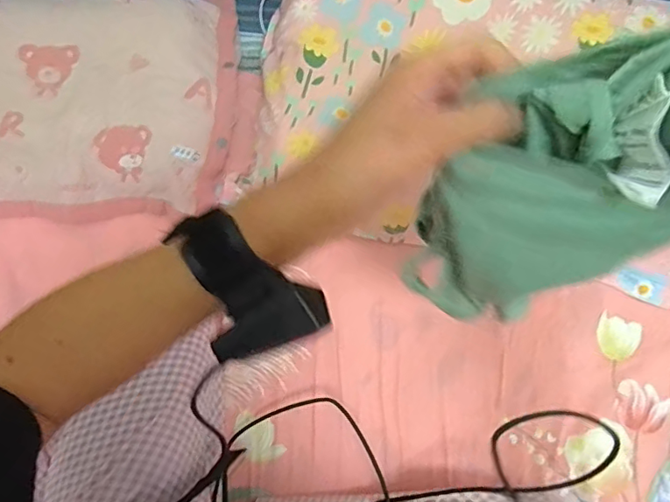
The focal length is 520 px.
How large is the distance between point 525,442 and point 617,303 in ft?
0.735

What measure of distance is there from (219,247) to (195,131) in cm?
44.3

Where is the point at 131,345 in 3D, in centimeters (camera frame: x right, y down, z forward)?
(-12.3, 5.7, 29.6)

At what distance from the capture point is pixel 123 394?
1.606ft

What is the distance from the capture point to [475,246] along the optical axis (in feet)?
1.149

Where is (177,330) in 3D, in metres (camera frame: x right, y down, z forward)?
(-0.099, 0.049, 0.311)

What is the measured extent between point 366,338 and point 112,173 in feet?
1.286

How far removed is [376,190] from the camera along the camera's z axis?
11.03 inches

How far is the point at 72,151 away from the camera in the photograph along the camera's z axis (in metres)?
0.646

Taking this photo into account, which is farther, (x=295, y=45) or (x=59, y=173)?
(x=295, y=45)

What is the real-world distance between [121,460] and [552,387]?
0.526m

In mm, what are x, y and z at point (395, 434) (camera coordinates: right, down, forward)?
(69, 226, 649)

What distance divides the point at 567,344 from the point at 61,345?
0.633 m

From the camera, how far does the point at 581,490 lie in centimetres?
65.2

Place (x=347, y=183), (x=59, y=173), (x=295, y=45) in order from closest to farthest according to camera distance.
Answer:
(x=347, y=183) → (x=59, y=173) → (x=295, y=45)

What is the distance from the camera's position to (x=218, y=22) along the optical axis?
0.757m

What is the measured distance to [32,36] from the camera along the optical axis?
68.3cm

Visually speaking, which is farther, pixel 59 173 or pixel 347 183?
pixel 59 173

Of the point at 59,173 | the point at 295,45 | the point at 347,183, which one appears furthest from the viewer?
the point at 295,45

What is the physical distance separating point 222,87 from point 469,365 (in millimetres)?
496

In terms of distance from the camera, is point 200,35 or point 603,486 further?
point 200,35

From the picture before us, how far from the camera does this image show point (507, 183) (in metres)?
0.307

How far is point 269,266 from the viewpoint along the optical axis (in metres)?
0.289
